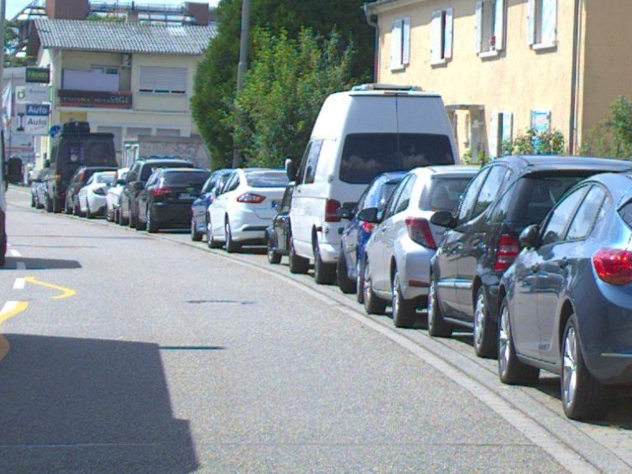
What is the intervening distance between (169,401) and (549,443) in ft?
11.2

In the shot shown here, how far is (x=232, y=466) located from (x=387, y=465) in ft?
2.62

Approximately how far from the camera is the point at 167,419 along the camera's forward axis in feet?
56.7

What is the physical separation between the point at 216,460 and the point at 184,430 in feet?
5.38

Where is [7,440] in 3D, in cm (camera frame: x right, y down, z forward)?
(-172, 112, 1607)

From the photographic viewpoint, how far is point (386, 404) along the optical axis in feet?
60.5

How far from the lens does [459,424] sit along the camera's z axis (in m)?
17.1

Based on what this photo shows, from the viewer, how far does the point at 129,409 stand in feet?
58.8

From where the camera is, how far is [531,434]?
16577 mm

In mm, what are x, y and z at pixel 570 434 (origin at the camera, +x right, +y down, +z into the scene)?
(1460, 1129, 16515)

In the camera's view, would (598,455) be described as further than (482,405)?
No

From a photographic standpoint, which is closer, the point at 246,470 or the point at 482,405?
the point at 246,470

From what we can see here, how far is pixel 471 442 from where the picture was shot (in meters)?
16.0

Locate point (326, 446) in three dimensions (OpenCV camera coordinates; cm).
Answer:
(6, 113, 1564)

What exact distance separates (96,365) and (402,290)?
7048 millimetres

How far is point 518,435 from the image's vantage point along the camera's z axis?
16.3m

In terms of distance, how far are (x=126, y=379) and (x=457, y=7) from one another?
196 feet

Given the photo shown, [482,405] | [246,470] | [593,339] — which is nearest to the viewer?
[246,470]

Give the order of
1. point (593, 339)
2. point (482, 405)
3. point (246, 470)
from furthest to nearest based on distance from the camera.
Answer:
point (482, 405) > point (593, 339) > point (246, 470)

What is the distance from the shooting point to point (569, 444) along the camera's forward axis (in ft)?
53.0

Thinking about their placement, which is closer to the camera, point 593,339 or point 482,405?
point 593,339

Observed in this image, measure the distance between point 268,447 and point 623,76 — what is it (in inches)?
1900

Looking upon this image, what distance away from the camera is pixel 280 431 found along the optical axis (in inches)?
652
